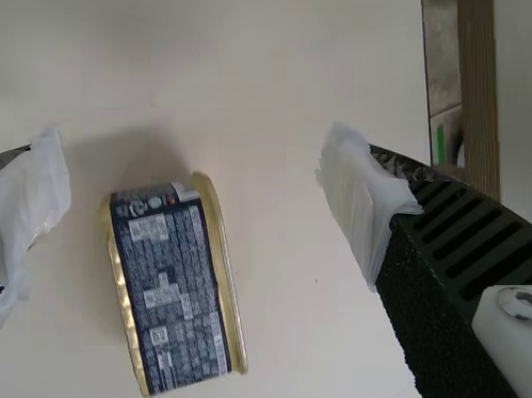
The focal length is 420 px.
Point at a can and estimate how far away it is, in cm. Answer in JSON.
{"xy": [165, 233], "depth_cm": 18.4}
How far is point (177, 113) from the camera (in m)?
0.23
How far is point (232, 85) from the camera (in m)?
0.23
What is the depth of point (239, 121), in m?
0.24
